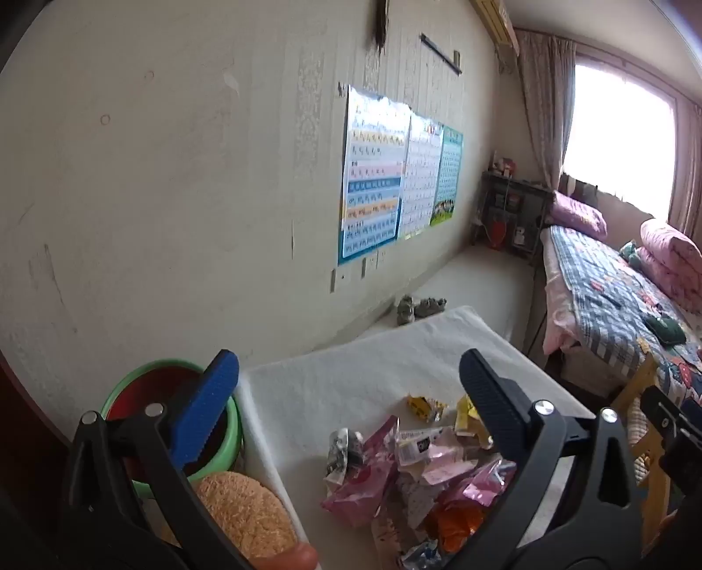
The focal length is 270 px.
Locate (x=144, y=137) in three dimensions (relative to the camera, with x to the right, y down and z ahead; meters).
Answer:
(-0.358, -0.243, 0.325)

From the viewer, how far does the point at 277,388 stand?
392 millimetres

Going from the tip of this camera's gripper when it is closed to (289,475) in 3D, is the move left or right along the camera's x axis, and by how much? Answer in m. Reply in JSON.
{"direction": "left", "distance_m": 0.073}

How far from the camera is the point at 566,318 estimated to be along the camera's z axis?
54.7cm

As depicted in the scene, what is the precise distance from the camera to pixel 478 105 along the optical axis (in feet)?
5.144

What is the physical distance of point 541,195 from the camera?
6.685 feet

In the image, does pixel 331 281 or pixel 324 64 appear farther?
pixel 331 281

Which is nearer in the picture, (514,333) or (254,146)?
(254,146)

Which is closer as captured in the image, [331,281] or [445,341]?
[445,341]

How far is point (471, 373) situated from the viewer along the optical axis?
0.095 m

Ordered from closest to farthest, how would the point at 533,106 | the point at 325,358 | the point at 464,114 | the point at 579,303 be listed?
the point at 325,358 → the point at 579,303 → the point at 464,114 → the point at 533,106

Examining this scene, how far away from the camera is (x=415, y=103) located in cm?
92.5

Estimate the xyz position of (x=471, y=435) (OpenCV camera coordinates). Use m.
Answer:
(0.149, 0.193, 0.262)

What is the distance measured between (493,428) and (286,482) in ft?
0.978

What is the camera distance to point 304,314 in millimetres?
867

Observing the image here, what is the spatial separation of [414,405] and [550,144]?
9.078ft

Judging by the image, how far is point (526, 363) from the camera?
0.454m

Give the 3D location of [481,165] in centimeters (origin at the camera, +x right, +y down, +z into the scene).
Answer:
(115.2, -96.7, 201.6)

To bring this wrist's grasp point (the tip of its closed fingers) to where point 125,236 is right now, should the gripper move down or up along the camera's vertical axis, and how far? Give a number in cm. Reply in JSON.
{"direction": "up", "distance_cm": 10.8}

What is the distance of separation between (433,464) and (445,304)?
4.387 feet

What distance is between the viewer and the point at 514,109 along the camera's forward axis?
1.964m

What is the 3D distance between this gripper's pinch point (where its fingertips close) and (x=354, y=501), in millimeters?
202

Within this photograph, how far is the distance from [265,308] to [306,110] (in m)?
0.539

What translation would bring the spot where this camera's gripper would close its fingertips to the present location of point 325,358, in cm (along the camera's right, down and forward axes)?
(-4.1, 11.0, 33.1)

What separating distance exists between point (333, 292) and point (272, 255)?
32.4cm

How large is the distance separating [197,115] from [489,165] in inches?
104.45

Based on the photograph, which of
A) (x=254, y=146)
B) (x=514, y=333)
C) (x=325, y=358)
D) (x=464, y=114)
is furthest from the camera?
(x=464, y=114)
